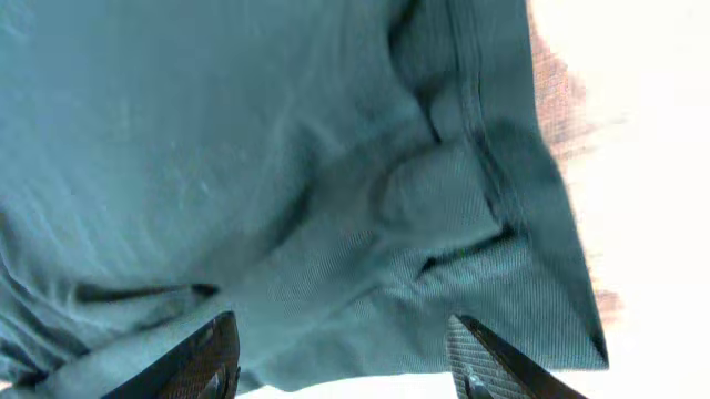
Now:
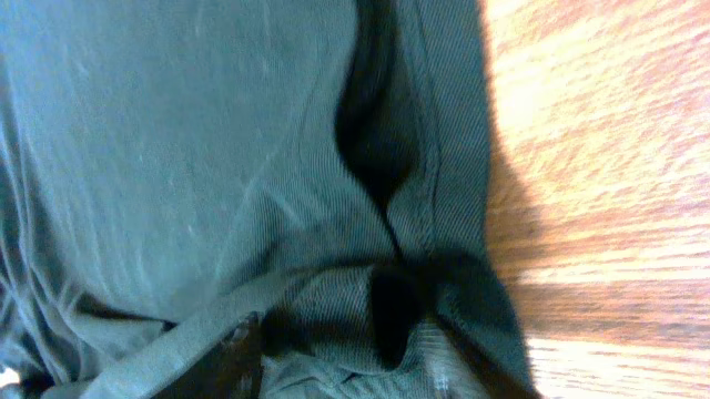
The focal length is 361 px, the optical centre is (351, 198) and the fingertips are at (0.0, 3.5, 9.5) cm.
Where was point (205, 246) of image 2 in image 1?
[228, 200]
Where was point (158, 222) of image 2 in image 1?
[162, 189]
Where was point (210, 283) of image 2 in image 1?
[241, 239]
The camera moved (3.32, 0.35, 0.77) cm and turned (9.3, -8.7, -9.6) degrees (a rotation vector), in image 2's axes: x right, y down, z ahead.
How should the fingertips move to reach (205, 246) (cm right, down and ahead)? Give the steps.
In image 1: (228, 200)
Lens distortion: small
With the camera's turn undone = (228, 200) rotated by (-9.3, 8.7, 9.6) degrees = (282, 242)
Shift in x = 282 - 205 = 77 px
Pixels from centre = 282 - 351 = -69 px
Depth = (focal length × move right - pixels from centre × move ahead) / shift = (361 × 3.32 - (-69) × 0.77) / 77 = (1198.52 - (-53.13)) / 77 = 1251.65 / 77 = 16.3 cm
Right of the camera = (x - centre x) × depth / focal length = (205 - 351) × 16.3 / 361 = -6.6 cm
Down from the camera = (y - centre y) × depth / focal length = (246 - 198) × 16.3 / 361 = 2.2 cm
Offset = (right, down, depth) - fingertips = (-6.6, 2.2, 16.3) - (0.0, 3.5, 9.5) = (-6.6, -1.3, 6.8) cm
Between the fingers? no
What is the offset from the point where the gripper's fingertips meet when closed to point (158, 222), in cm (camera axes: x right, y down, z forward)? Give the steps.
In image 1: (162, 189)
Lens distortion: small
With the camera's turn undone = (162, 189) rotated by (-9.3, 8.7, 9.6) degrees = (226, 221)
Shift in x = 226 - 158 = 68 px
Pixels from centre = 226 - 351 = -125 px
Depth = (focal length × move right - pixels from centre × move ahead) / shift = (361 × 3.32 - (-125) × 0.77) / 68 = (1198.52 - (-96.25)) / 68 = 1294.77 / 68 = 19.0 cm
Right of the camera = (x - centre x) × depth / focal length = (158 - 351) × 19.0 / 361 = -10.2 cm
Down from the camera = (y - centre y) × depth / focal length = (222 - 198) × 19.0 / 361 = 1.3 cm
Offset = (right, down, depth) - fingertips = (-10.2, 1.3, 19.0) - (0.0, 3.5, 9.5) = (-10.2, -2.2, 9.5) cm
Between the fingers? no
